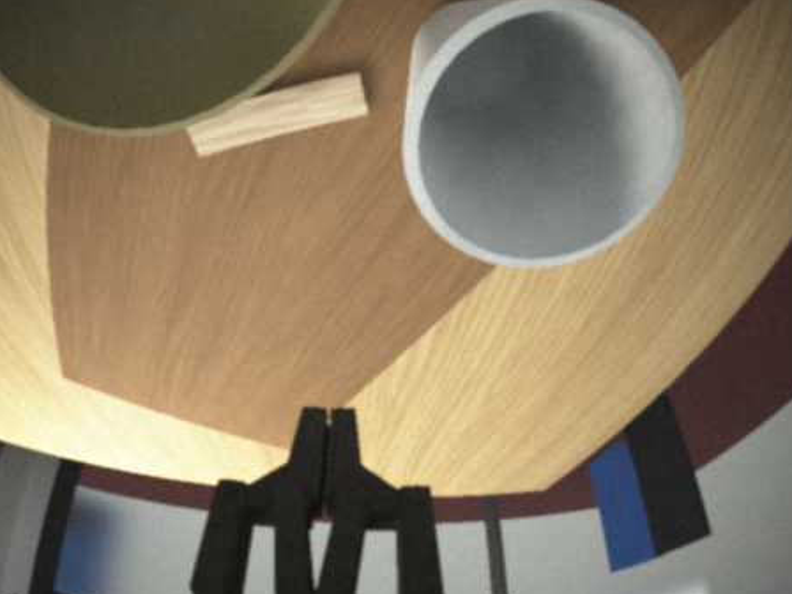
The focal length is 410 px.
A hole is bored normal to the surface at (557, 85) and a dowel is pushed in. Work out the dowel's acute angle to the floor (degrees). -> 7
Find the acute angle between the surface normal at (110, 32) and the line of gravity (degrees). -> 34
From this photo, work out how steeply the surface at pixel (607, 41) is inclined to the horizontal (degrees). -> 83
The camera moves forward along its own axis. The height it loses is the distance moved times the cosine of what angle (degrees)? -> 46
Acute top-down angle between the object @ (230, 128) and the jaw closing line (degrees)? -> 12
